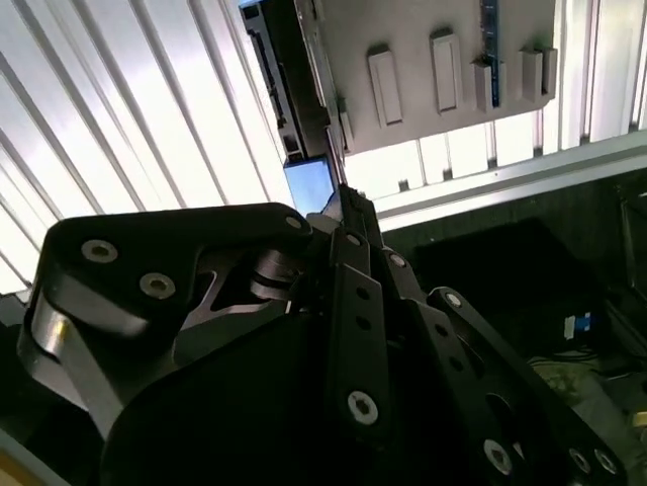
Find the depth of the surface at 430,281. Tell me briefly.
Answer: Roughly 128.2 cm.
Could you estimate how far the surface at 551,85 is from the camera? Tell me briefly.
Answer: 28.7 cm.
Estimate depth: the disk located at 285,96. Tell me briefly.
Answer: Close to 17.1 cm.
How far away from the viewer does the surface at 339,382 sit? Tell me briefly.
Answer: The surface at 339,382 sits about 6.7 cm away.
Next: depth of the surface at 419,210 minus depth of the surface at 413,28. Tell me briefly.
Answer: By about 9.1 cm.
